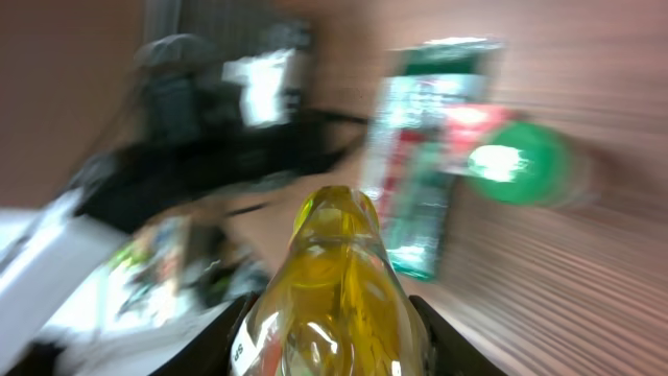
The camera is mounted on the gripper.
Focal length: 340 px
For this image, determine the depth of the spot at (604, 295). (in cm)
=> 27.6cm.
Please report the distance between the lens and the spot at (544, 104). (in cm)
=> 32.3cm.
Based on this photo, what's the distance between the spot at (25, 56) and the spot at (339, 43)? (in cm)
=> 65.0cm.
Estimate the distance from the camera to the spot at (25, 56). (in cm)
=> 69.1cm.
Depth-wise, which is further back, the spot at (149, 83) or the spot at (327, 25)?
=> The spot at (327, 25).
How far does the spot at (614, 119) lie from the point of view of this shot? (in cm)
=> 27.9cm.
How far away does the spot at (339, 43) sit from the point where this was shot? (in cm)
=> 60.5cm.
